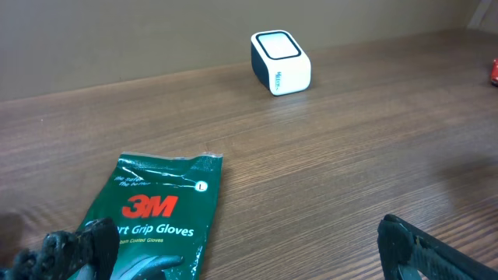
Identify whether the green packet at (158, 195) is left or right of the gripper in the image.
Left.
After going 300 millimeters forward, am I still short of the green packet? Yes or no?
No.
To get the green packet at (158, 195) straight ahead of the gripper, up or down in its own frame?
Down.
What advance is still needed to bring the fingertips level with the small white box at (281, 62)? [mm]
406 millimeters.
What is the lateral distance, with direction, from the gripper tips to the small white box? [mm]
Right: 56 millimeters.
